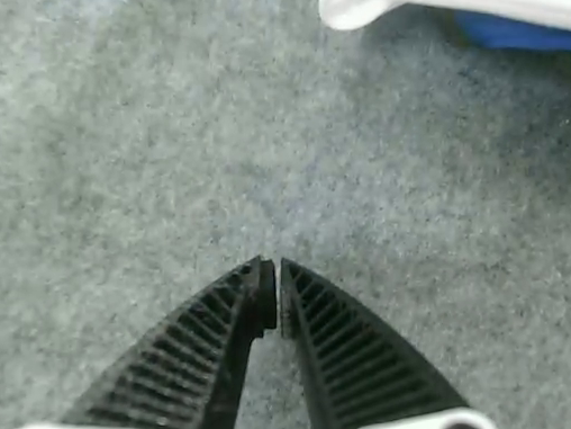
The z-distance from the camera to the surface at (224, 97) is 139 millimeters.
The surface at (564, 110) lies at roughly 150 millimeters from the camera.
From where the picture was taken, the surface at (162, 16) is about 139 millimeters away.
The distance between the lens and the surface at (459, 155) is 146 millimeters.
